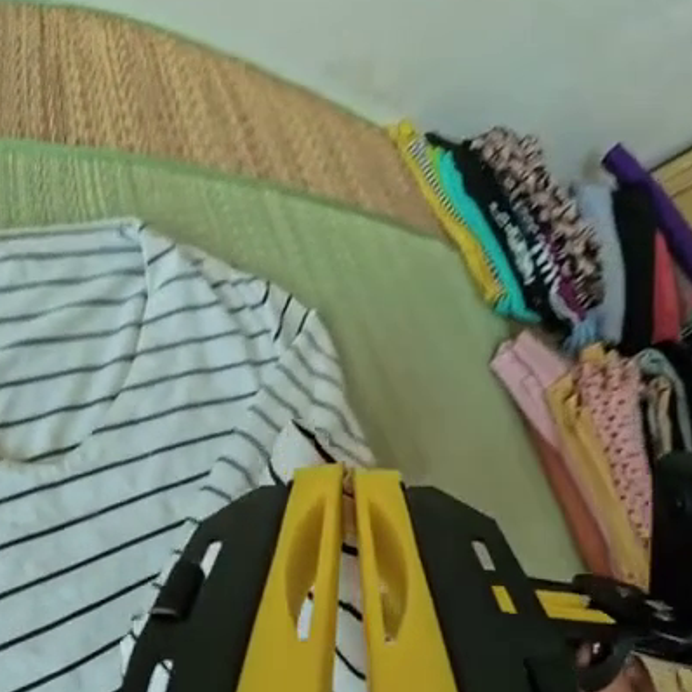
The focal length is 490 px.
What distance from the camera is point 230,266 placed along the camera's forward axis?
0.402m

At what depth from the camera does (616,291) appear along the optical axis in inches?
37.62

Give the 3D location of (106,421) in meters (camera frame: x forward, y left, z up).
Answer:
(0.255, 0.135, -0.037)

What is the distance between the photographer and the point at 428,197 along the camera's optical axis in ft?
2.694

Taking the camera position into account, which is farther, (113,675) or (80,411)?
(80,411)

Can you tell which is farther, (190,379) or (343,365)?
(343,365)

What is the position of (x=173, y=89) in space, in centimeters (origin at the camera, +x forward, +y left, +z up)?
(47.7, 17.6, 28.0)

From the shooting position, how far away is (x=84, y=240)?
1.003 ft

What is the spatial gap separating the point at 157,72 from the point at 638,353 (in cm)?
92.4

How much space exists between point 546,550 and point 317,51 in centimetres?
74.9

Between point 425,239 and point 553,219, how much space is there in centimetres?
20.5

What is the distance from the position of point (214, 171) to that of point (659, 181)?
55.58 inches

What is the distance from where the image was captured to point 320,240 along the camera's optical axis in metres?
0.518

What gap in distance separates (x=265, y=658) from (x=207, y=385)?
263mm

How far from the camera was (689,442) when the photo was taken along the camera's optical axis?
838mm

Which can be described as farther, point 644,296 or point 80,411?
point 644,296

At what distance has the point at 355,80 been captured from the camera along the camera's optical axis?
2.445 feet

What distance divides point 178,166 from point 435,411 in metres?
0.348

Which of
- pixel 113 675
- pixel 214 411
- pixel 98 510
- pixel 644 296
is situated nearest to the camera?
pixel 113 675

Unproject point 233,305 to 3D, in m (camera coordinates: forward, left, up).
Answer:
(0.364, 0.083, 0.032)

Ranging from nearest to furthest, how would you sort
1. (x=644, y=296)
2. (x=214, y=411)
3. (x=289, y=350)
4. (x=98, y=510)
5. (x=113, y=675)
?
(x=113, y=675)
(x=98, y=510)
(x=214, y=411)
(x=289, y=350)
(x=644, y=296)

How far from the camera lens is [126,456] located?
25.0cm

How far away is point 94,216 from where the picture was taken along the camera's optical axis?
330 mm
